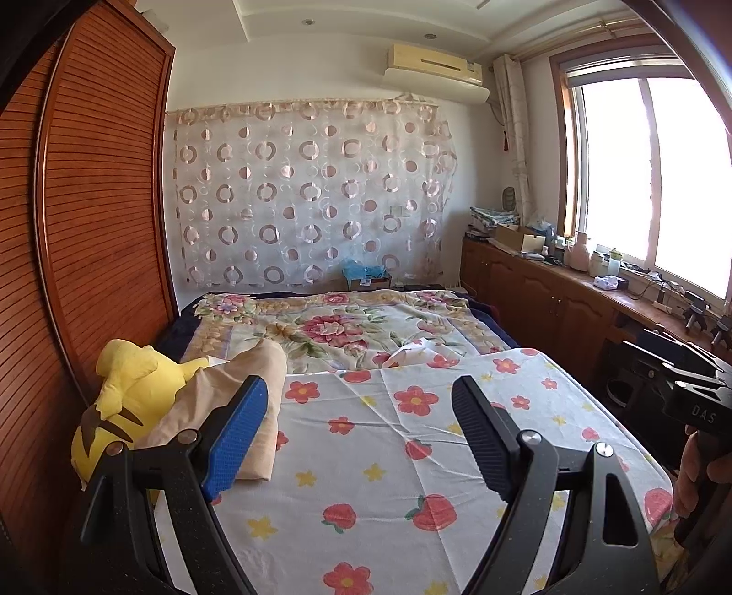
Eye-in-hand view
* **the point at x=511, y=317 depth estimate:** 1.699m.
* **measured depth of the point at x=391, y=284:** 2.170m.
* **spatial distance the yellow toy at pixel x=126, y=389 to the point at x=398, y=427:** 0.504m.
